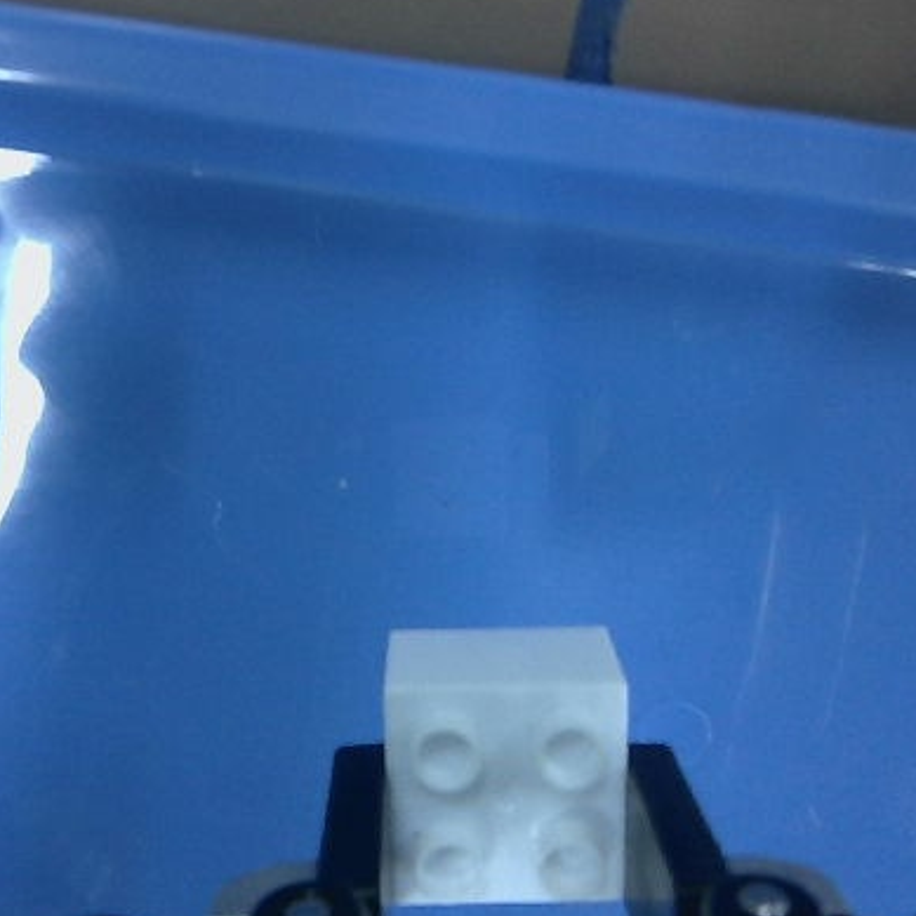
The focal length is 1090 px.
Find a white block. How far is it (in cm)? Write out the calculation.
Position in the image: (507, 721)
Endpoints: (387, 766), (625, 766)
Apparent size = 625 - 387 = 238 px
Physical size ≈ 3.1 cm
Distance = focal length * physical size / apparent size = 1090 * 3.1 / 238 = 14.2 cm
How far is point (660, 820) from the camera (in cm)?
13.1
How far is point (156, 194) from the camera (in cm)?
21.8
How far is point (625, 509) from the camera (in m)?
0.231
